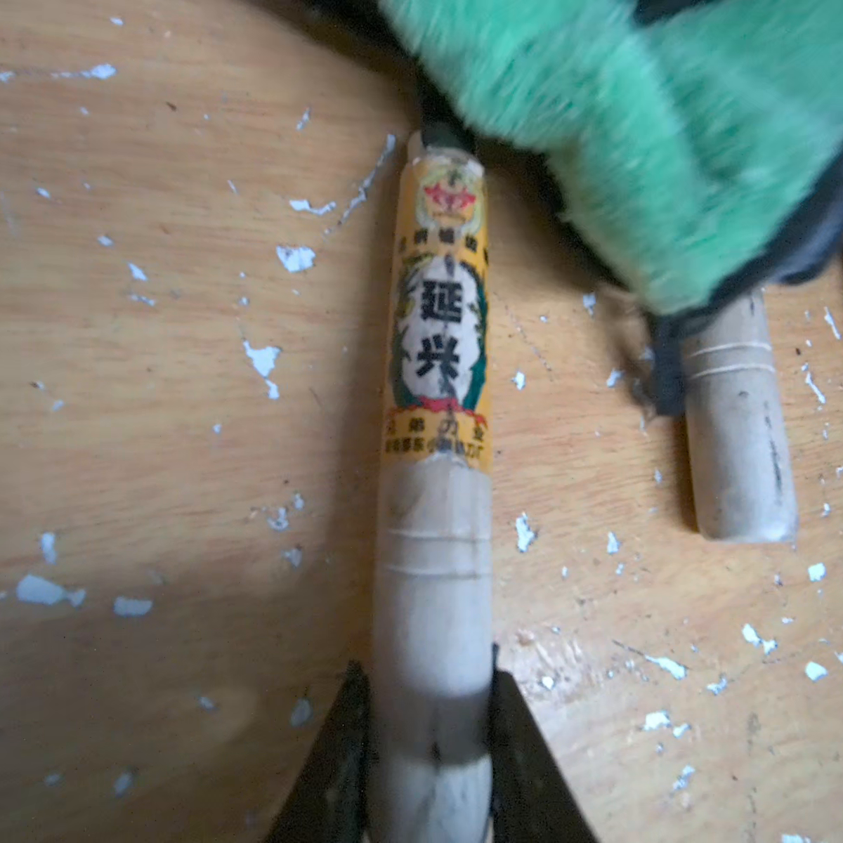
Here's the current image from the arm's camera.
[request] How far must I push the gripper forward so the fingertips line up with the plain pale handle at x=733, y=402 in inches? No need to be exact. Just the number.
[reply] 2
[request] what in-plane offset gets the end effector aligned with the plain pale handle at x=733, y=402 in the wrist cam view
Give it in inches. No need to be exact.
[reply] right 3 and up 1
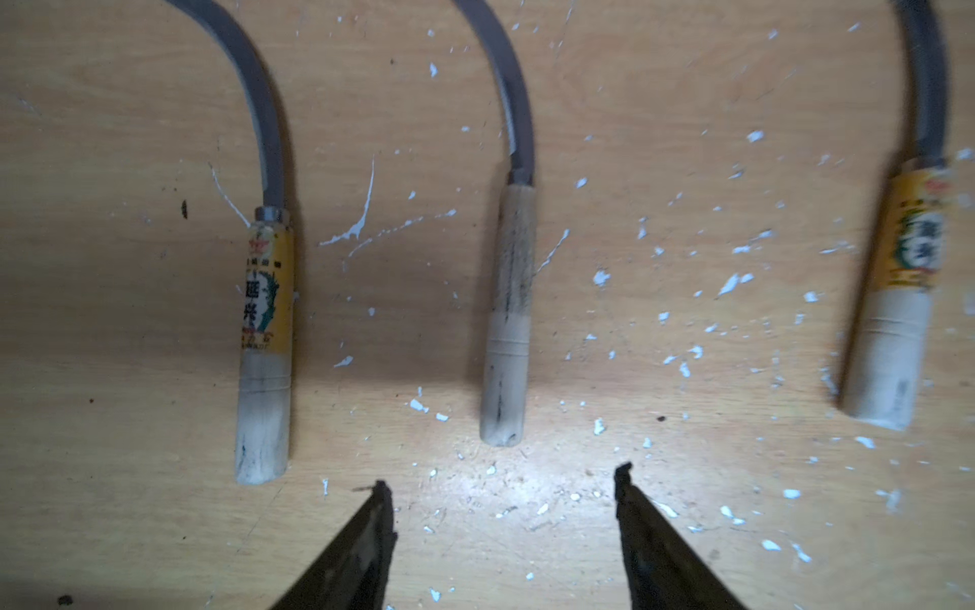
[request] How far must I push the gripper forward so the fingertips line up with the blade at x=502, y=70 in inches? No need to be exact. Just the number.
[reply] 7
[request] what in-plane offset gets the end effector aligned with the blade at x=502, y=70 in the wrist cam view
Give it in inches. No need to be exact.
[reply] right 0 and up 4
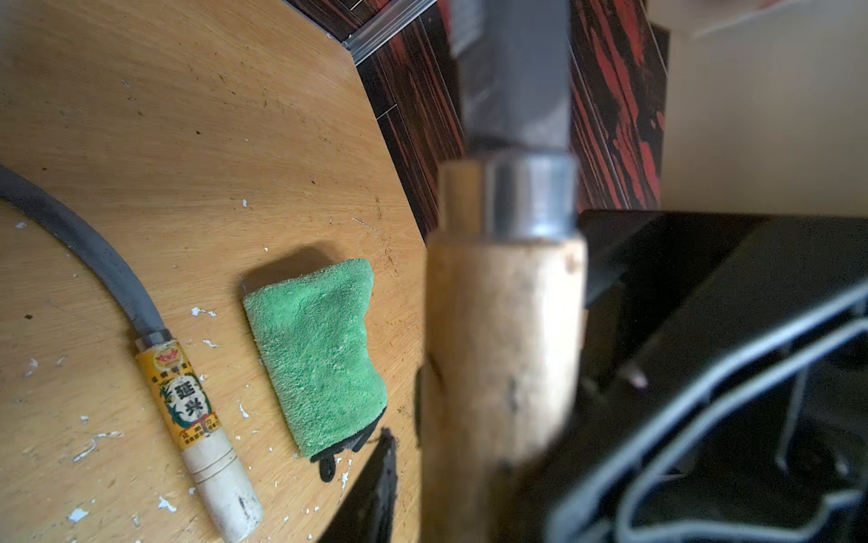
[request] How far must I push the gripper forward so the fingertips line up with the green rag at x=305, y=313 in inches? No need to be exact. Just the number.
[reply] 6
